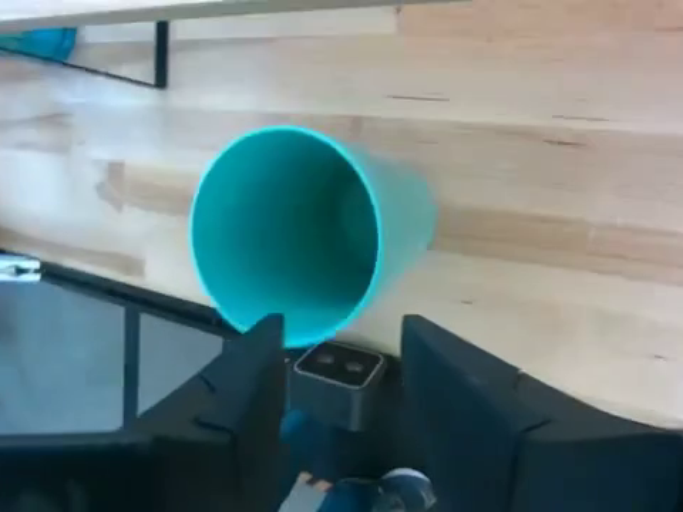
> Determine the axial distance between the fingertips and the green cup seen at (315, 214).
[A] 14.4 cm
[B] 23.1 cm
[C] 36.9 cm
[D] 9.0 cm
A
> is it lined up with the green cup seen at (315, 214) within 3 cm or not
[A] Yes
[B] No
A
